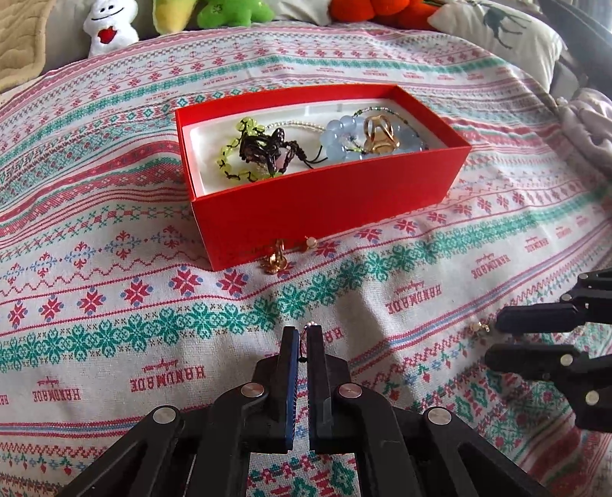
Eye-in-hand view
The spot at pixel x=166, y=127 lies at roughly 8in from the camera.
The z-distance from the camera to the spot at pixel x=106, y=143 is 7in.
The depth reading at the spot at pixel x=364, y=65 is 13in.
